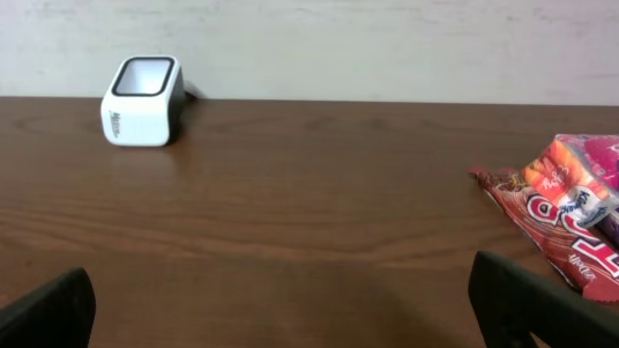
Prompt: lateral delta fingertips to the red packet at pixel (596, 272)
(in cm)
Response: 24.1 cm to the right, approximately.

Prompt: Estimate the camera's range to the red packet at pixel (596, 272). (in cm)
Response: Approximately 27.7 cm.

